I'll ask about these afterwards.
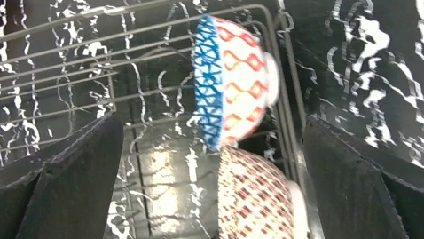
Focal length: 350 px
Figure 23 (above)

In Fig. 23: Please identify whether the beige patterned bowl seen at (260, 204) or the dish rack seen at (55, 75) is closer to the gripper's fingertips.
beige patterned bowl

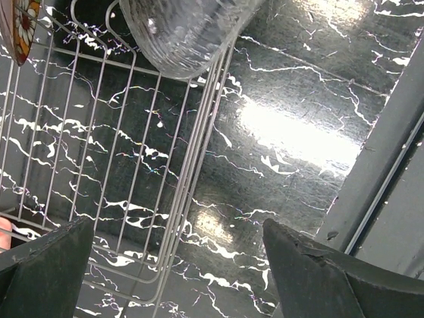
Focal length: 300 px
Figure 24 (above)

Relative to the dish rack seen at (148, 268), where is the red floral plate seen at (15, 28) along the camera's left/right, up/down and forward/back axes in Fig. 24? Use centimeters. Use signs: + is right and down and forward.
-9.4, -22.2, -10.7

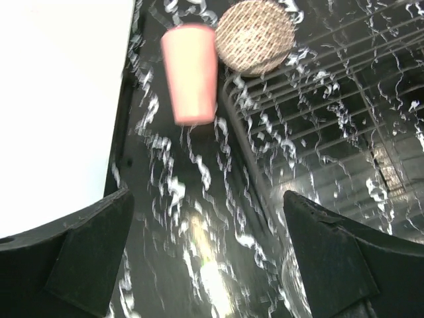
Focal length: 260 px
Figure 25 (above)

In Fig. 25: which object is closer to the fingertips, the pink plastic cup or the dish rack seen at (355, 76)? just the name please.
pink plastic cup

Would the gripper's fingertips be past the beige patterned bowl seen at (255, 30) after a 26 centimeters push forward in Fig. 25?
No

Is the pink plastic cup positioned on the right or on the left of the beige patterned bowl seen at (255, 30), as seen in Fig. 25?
left

